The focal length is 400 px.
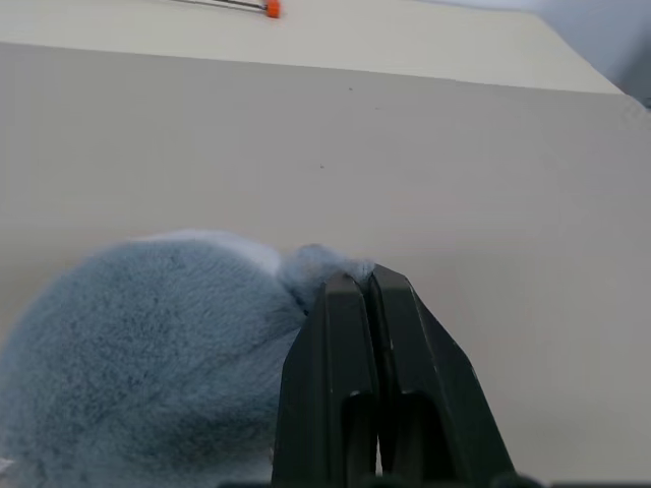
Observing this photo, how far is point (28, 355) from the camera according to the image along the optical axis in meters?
0.076

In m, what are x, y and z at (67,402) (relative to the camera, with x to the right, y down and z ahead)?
(-0.047, 0.029, 0.074)

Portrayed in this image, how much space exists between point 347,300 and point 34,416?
0.200 ft

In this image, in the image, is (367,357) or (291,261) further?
(291,261)

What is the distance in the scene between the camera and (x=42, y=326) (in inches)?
3.13

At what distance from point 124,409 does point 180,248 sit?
37mm

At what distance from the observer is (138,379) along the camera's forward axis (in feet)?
0.253

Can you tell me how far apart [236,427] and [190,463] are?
11 mm

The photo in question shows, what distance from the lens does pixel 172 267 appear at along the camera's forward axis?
0.304 feet

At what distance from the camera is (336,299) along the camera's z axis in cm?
7.6

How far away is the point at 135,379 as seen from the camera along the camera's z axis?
0.077 m

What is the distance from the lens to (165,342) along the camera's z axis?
82 millimetres

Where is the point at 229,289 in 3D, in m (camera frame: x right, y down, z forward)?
(-0.020, 0.010, 0.092)

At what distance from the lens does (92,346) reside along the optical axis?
3.13 inches

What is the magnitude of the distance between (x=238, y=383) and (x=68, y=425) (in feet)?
0.102

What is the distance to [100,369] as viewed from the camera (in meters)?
0.077

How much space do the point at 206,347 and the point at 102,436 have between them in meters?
0.024

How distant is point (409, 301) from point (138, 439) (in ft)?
0.184

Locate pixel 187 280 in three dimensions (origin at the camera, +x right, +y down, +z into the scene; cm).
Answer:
(-3.0, 0.8, 9.1)
